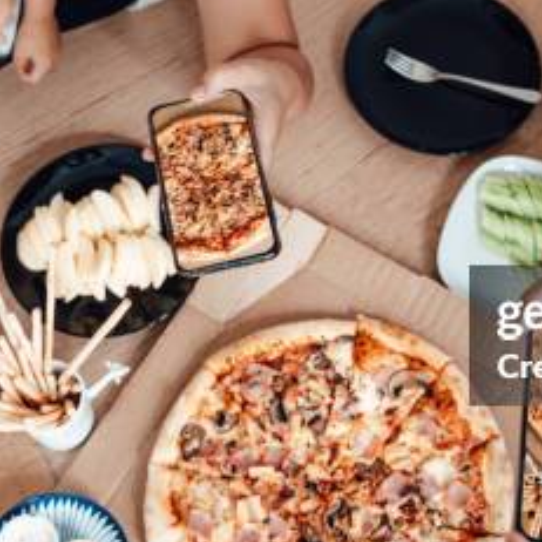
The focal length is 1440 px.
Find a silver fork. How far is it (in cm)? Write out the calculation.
Location: (437, 76)
Opposite edges: (385, 59), (538, 99)
Span in pixels = sqrt((538 - 385)**2 + (99 - 59)**2) = 158 px
Actual span ~ 16.8 cm
Depth = focal length * actual span / span in pixels = 1440 * 16.8 / 158 = 153.1 cm
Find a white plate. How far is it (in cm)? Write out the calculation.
Location: (468, 221)
Opposite edges: (442, 280), (524, 158)
Span in pixels = sqrt((524 - 442)**2 + (280 - 158)**2) = 147 px
Actual span ~ 15.0 cm
Depth = focal length * actual span / span in pixels = 1440 * 15.0 / 147 = 146.9 cm
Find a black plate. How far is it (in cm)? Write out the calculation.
Location: (449, 50)
Opposite edges: (346, 66), (538, 71)
Span in pixels = sqrt((538 - 346)**2 + (71 - 66)**2) = 192 px
Actual span ~ 21.0 cm
Depth = focal length * actual span / span in pixels = 1440 * 21.0 / 192 = 157.5 cm
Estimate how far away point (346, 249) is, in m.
1.463
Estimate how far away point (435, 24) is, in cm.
158.6
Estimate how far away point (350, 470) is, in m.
1.438
